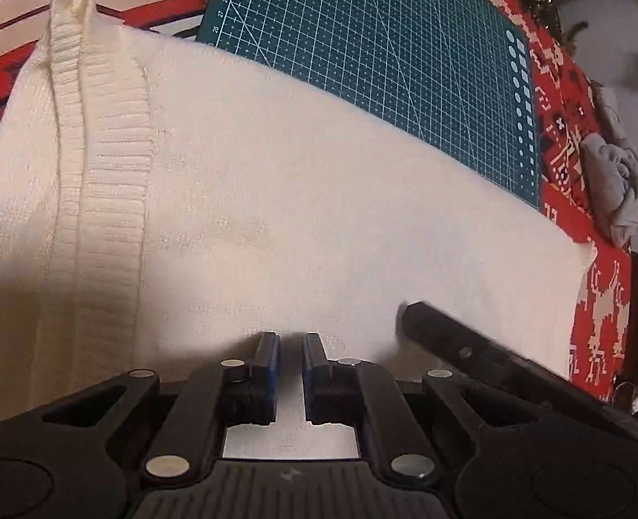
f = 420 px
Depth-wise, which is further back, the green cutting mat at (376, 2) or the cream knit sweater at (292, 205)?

green cutting mat

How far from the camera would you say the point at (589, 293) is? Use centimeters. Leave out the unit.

38.0

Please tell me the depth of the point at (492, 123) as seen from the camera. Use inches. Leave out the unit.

11.0

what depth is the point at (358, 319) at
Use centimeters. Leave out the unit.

18.6

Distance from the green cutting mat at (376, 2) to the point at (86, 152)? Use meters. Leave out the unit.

0.197

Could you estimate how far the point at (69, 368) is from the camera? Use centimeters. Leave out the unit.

11.9

